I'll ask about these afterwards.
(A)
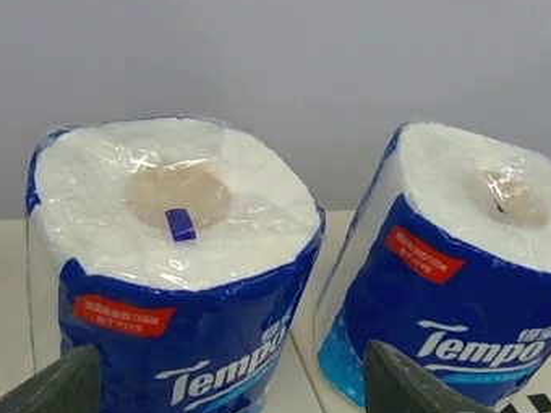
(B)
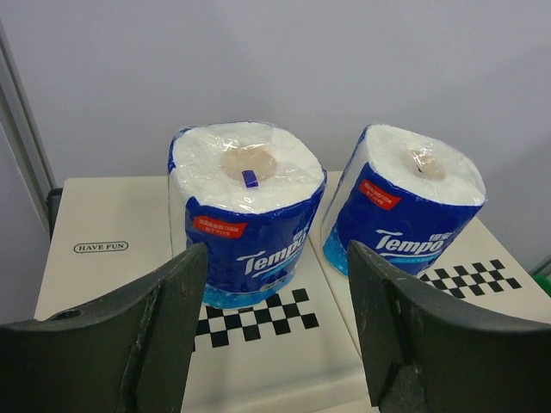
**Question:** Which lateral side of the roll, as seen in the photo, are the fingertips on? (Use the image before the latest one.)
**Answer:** left

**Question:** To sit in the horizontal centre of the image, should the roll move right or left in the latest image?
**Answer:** left

